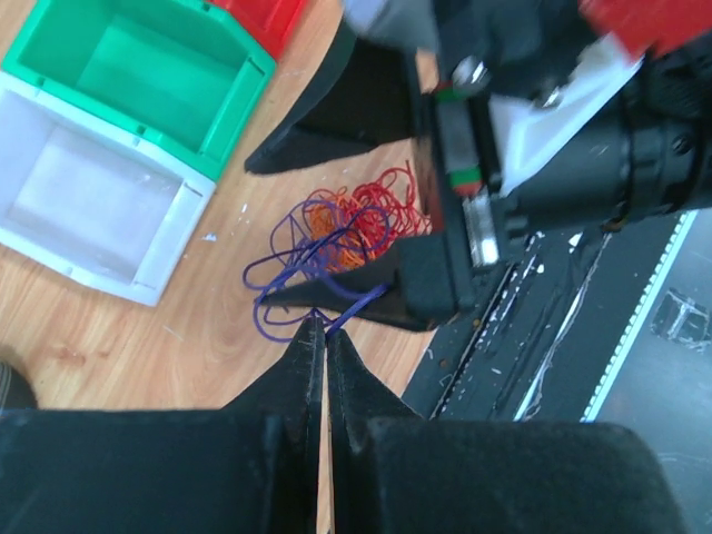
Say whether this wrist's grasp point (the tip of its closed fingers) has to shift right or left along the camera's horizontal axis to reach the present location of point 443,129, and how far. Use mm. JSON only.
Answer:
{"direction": "right", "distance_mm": 32}

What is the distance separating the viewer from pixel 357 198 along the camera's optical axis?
453 millimetres

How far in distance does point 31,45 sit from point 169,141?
136 mm

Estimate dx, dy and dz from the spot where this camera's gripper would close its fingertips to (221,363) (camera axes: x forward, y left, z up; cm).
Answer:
(28.4, 11.4, -6.8)

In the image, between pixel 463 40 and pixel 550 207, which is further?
pixel 550 207

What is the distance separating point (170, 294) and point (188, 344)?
49mm

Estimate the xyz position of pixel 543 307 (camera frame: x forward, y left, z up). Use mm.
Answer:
(461, -175, -38)

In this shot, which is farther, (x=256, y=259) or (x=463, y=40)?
(x=256, y=259)

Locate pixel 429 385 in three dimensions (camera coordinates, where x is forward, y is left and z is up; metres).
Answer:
(0.453, -0.068, -0.111)

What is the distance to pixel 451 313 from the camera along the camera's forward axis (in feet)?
0.40

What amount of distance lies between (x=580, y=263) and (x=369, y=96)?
353mm

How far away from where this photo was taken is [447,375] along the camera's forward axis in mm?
455

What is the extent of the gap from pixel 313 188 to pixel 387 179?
0.07 m

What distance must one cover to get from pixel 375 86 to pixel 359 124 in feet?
0.08

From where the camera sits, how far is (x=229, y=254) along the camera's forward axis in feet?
1.45

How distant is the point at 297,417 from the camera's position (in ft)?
0.24

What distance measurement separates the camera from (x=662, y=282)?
469 millimetres

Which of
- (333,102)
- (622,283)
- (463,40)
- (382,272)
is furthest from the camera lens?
(622,283)

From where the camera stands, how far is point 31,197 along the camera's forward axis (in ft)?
1.40

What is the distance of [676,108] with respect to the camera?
0.14 m

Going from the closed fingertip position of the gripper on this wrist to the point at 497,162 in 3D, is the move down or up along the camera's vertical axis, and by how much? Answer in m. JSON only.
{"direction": "up", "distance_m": 0.046}

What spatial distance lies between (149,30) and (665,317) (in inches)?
22.05

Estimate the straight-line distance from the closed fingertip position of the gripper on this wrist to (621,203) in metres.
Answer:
0.10

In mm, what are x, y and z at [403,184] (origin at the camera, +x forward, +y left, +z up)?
(459, -44, 78)

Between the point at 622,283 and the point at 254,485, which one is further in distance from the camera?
the point at 622,283

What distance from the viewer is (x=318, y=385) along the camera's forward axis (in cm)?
9.4

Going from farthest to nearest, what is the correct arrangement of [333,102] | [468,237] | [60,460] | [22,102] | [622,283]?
1. [622,283]
2. [22,102]
3. [333,102]
4. [468,237]
5. [60,460]
